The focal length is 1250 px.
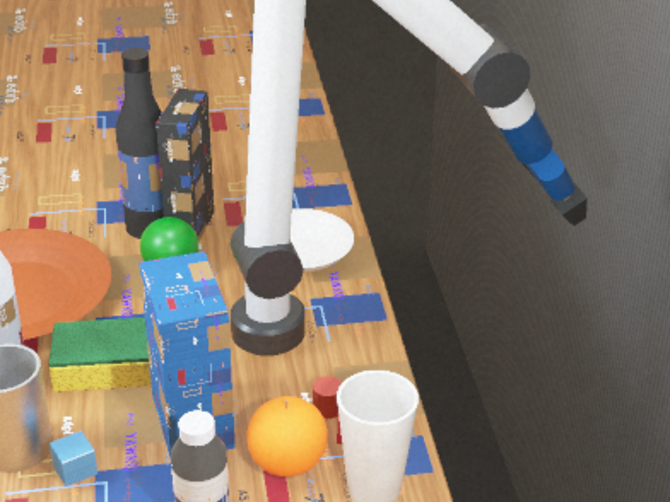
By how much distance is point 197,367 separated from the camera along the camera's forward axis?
1143mm

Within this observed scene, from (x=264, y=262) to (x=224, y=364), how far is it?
14.5 cm

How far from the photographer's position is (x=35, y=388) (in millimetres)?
1154

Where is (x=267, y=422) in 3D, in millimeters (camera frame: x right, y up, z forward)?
(-62, -157, 1151)

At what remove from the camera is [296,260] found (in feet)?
4.168

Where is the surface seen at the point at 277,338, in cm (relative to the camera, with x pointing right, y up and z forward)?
(-6.0, -9.2, 131.1)

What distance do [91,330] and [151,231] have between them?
15.9 centimetres

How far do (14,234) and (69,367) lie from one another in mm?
276

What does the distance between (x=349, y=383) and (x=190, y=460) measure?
0.157 meters

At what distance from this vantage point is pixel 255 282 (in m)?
1.270

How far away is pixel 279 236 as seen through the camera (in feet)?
4.133

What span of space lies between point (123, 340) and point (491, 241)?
1.166 m

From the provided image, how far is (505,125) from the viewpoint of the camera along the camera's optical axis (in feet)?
4.141

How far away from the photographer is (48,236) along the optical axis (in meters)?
1.476

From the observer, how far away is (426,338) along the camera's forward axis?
2668 mm

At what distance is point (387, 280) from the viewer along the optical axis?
283.8cm

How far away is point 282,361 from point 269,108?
11.39 inches

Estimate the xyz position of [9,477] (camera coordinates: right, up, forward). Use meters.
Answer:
(-0.303, -0.211, 1.183)
